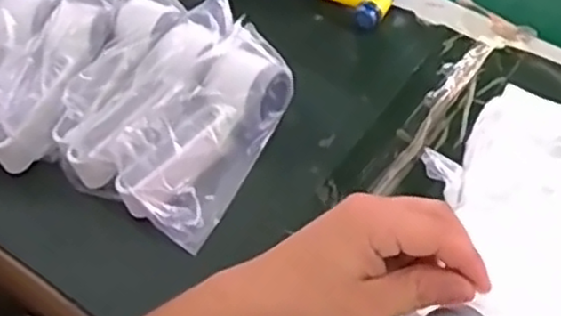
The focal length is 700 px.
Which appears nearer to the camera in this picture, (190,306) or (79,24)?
(190,306)

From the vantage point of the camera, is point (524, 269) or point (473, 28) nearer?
point (524, 269)

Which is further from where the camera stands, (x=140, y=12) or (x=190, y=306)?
(x=140, y=12)

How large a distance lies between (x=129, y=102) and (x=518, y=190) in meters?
0.311

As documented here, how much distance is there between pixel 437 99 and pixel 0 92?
356 mm

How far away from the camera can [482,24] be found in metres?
0.670

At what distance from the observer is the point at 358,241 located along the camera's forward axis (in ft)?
1.123

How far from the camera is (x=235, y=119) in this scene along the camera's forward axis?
1.856ft

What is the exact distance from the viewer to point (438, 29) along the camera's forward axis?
2.191 ft

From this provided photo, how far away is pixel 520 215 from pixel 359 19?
0.905ft

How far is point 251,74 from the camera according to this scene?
1.887 feet

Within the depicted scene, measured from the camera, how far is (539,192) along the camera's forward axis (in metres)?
0.484

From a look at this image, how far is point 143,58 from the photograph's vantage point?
60.6 centimetres

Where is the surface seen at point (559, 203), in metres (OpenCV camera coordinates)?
(0.199, 0.032, 0.478)

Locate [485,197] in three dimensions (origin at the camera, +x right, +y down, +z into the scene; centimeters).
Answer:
(14.9, 2.8, 48.9)

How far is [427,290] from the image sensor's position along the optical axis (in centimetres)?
34.9

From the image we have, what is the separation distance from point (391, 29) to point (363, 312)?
398 mm

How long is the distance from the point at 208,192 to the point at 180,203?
2.4 cm

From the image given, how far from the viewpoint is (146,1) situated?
24.99 inches

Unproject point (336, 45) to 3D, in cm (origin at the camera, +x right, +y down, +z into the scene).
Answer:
(5.5, -10.7, 66.5)

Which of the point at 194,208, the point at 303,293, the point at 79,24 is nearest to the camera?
the point at 303,293

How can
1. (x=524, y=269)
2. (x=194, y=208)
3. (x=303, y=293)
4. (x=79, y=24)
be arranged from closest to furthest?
1. (x=303, y=293)
2. (x=524, y=269)
3. (x=194, y=208)
4. (x=79, y=24)

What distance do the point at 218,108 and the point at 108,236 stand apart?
0.135m
